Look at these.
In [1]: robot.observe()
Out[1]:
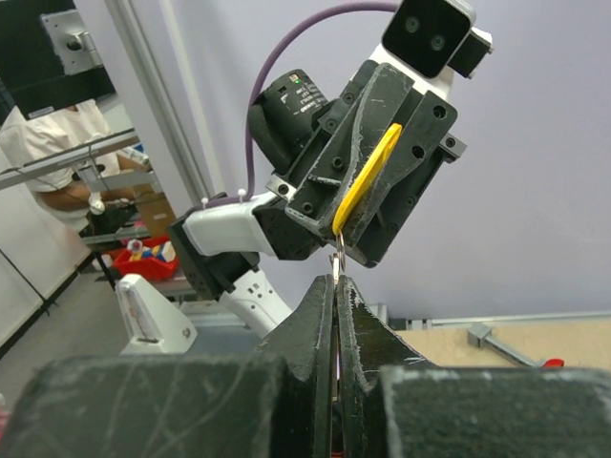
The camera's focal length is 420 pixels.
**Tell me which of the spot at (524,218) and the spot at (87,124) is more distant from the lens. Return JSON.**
{"result": "spot at (87,124)"}

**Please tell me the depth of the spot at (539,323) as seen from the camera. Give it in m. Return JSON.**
{"result_m": 0.737}

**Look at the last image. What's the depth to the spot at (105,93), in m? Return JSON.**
{"result_m": 1.039}

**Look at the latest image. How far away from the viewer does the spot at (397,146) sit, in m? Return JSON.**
{"result_m": 0.206}

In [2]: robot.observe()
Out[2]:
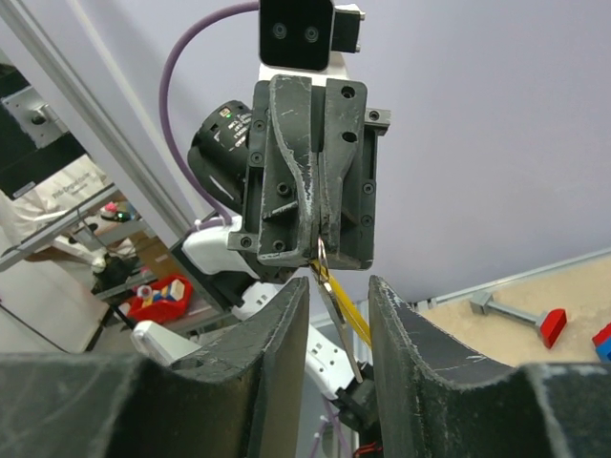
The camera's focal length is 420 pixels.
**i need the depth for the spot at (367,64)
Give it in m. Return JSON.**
{"result_m": 0.651}

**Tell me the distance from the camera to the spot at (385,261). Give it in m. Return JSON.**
{"result_m": 0.859}

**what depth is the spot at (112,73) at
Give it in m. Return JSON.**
{"result_m": 0.725}

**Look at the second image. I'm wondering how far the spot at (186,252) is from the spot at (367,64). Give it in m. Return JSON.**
{"result_m": 0.397}

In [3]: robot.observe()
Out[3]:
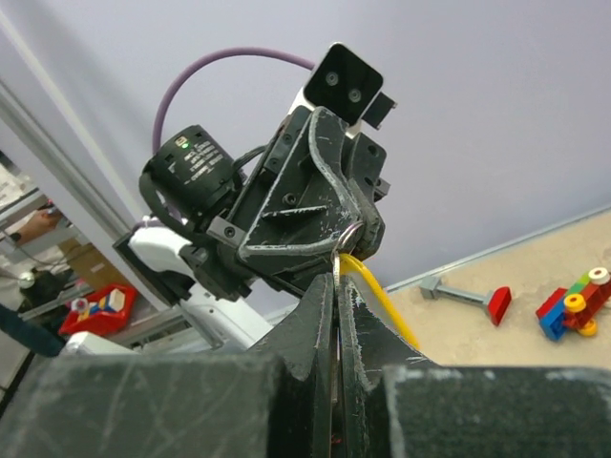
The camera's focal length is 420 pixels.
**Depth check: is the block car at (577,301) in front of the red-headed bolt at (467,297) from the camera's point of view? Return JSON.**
{"result": true}

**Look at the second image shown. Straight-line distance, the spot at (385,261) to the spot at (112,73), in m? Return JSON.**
{"result_m": 0.607}

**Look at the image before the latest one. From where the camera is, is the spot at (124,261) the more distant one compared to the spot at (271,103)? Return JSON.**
{"result": true}

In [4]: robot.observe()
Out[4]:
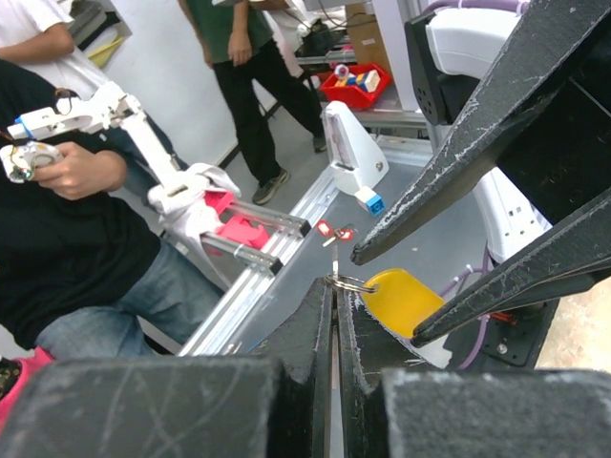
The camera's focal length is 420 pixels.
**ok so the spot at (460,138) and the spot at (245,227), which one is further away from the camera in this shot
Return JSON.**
{"result": "spot at (245,227)"}

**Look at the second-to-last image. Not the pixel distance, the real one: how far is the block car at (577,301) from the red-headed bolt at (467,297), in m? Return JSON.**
{"result_m": 0.182}

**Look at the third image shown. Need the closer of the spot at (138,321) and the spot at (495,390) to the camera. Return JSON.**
{"result": "spot at (495,390)"}

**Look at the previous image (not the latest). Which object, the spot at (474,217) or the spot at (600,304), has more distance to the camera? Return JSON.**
{"result": "spot at (474,217)"}

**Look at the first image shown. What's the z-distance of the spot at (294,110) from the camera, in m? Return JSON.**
{"result_m": 0.307}

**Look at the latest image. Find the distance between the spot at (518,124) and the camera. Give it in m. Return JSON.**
{"result_m": 0.123}

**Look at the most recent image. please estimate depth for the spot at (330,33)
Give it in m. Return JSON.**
{"result_m": 1.552}

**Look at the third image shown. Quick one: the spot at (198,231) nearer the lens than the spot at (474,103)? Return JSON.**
{"result": true}

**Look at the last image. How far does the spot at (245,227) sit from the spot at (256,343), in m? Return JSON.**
{"result_m": 0.317}

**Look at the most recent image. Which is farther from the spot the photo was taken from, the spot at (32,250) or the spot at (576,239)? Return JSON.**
{"result": "spot at (32,250)"}

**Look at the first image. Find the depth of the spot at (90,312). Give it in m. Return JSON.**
{"result_m": 2.664}

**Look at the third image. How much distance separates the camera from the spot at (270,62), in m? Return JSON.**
{"result_m": 0.659}

